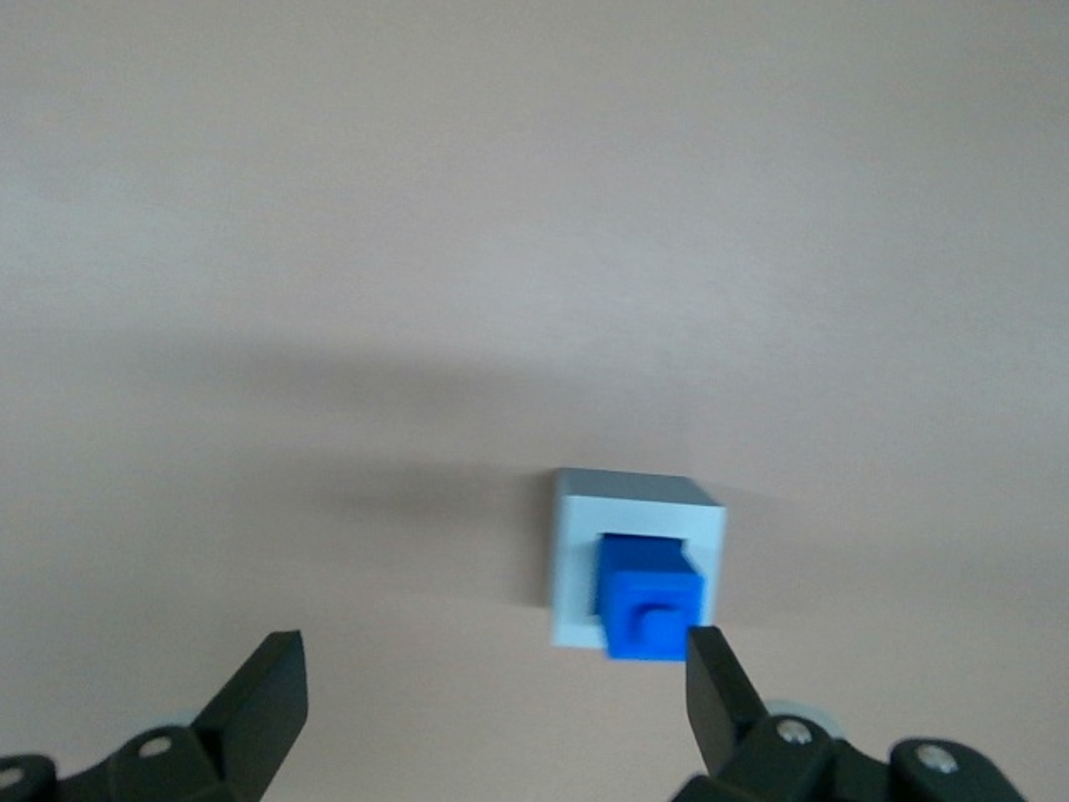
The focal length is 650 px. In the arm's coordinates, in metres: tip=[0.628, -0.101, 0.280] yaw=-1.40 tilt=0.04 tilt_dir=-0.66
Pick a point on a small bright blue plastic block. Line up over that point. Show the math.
Small bright blue plastic block: at (652, 592)
Spot straight below the gripper: (518, 437)
Error right in the picture ~ 0.065 m
Error up in the picture ~ -0.056 m
Picture right, in the arm's axes = (cos(yaw), sin(yaw)) = (cos(-1.40), sin(-1.40)) = (0.170, -0.985)
Picture up, in the arm's axes = (-sin(yaw), cos(yaw)) = (0.985, 0.170)
Move = error right * picture right + error up * picture up = 0.065 * (0.170, -0.985) + (-0.056) * (0.985, 0.170) = (-0.044, -0.074) m
Target = tip + move = (0.628, -0.101) + (-0.044, -0.074) = (0.584, -0.175) m
Length of the move = sqrt((-0.044)**2 + (-0.074)**2) = 0.086 m
Lined up already (within 0.02 m)? 0.086 >= 0.02, so no
